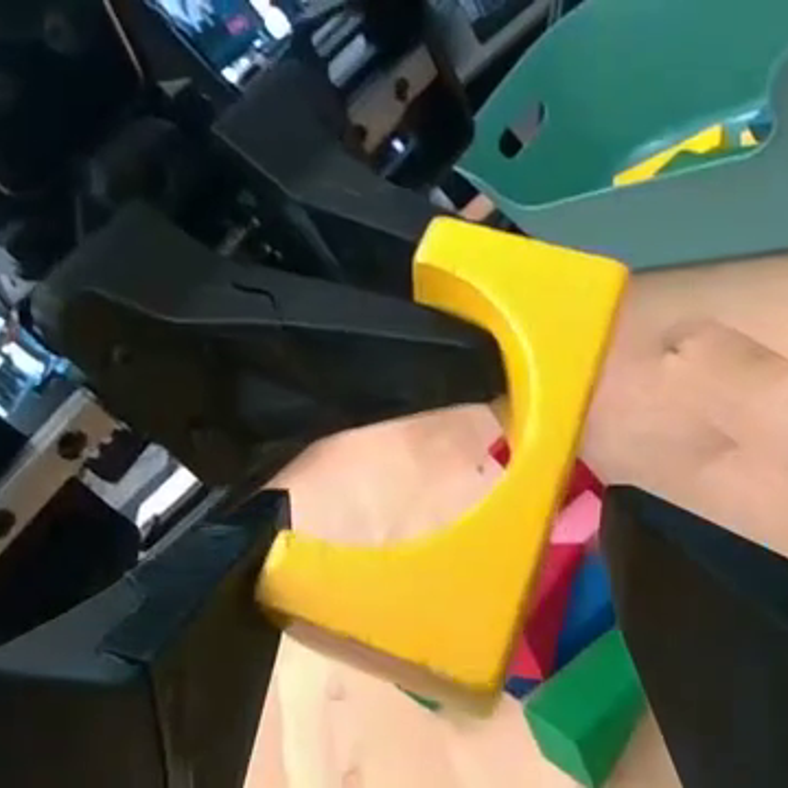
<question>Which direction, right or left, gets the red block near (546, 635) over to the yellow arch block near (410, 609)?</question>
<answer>left</answer>
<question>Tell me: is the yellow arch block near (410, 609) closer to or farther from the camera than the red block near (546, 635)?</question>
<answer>closer</answer>
